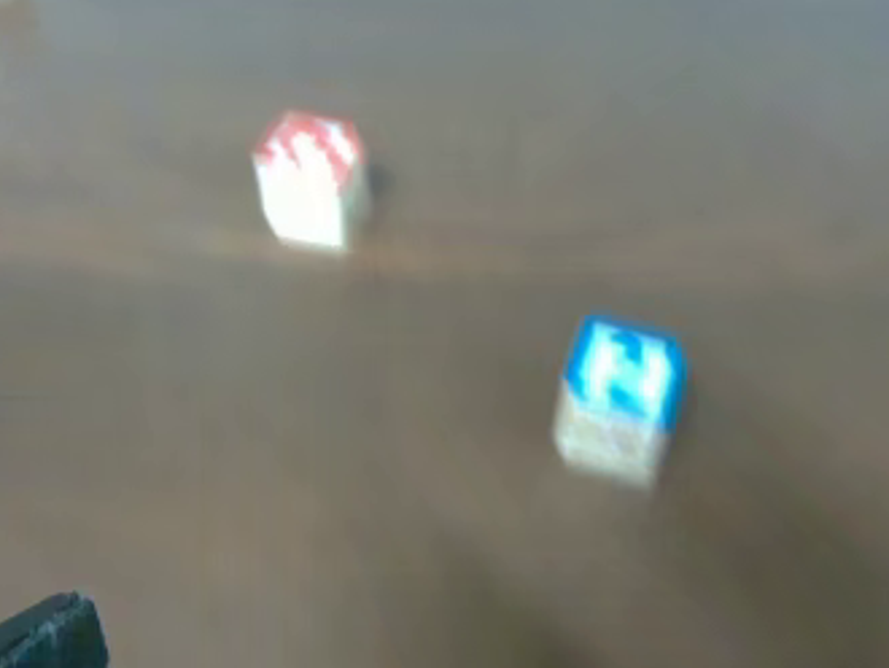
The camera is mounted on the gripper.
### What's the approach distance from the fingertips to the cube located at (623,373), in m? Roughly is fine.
0.16 metres

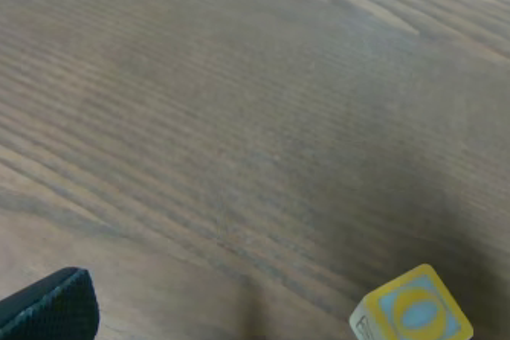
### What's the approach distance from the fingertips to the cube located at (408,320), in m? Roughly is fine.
0.05 metres

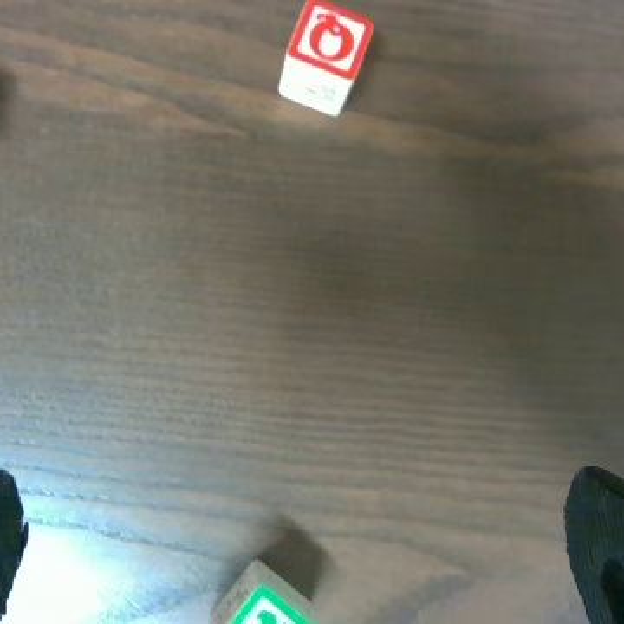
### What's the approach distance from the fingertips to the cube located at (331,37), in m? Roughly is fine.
0.18 metres

